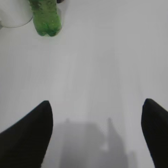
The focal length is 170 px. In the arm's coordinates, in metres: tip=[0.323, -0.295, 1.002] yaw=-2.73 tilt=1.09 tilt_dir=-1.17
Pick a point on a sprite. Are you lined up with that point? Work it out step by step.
Sprite: pixel (45, 17)
Going straight down, the gripper lands at: (95, 158)
Gap right in the image ≈ -0.092 m
Gap up in the image ≈ 0.228 m
Image right, in the arm's axes = (cos(yaw), sin(yaw)) = (cos(-2.73), sin(-2.73)) = (-0.916, -0.400)
Image up, in the arm's axes = (-sin(yaw), cos(yaw)) = (0.400, -0.916)
Move = gap right × image right + gap up × image up = -0.092 × (-0.916, -0.400) + 0.228 × (0.400, -0.916) = (0.175, -0.172) m
New position = tip + move = (0.323, -0.295) + (0.175, -0.172) = (0.498, -0.467) m
Distance to move = √(0.175² + (-0.172)²) = 0.245 m
Lined up (within 0.02 m)? 0.245 ≥ 0.02, so no
